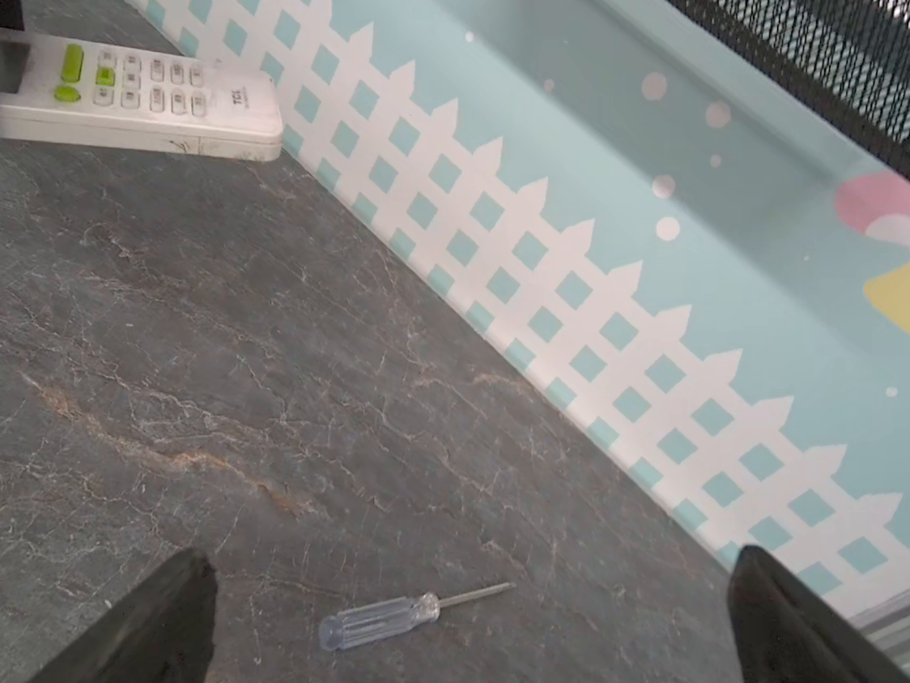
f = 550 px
Question: To tow the remote further from the centre of the photo, which side of it should the rope be tied to, right or left? Format: JSON
Answer: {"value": "left"}

Question: After mirroring the image top-to-bottom, on which side of the gripper, left or right, would the remote sit? Format: JSON
Answer: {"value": "left"}

